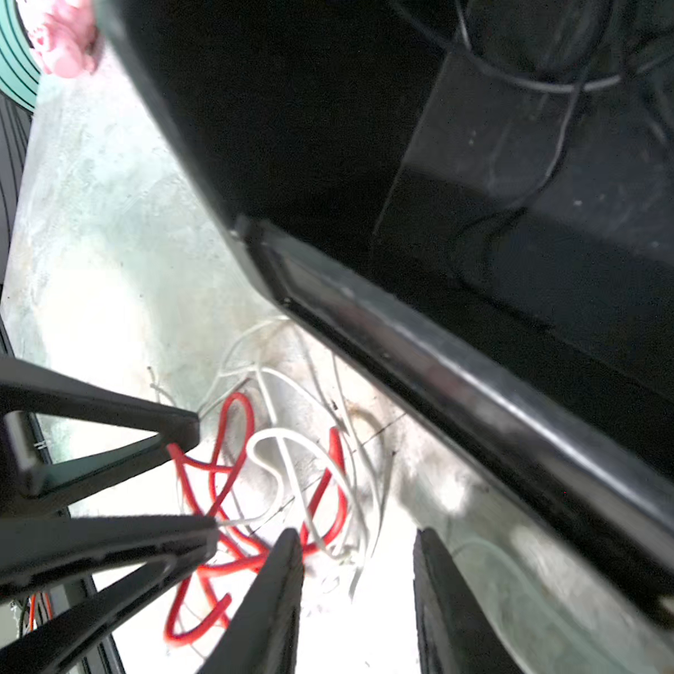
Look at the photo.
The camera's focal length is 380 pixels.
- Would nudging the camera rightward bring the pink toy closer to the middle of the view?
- No
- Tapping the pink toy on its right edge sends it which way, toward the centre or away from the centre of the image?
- Away from the centre
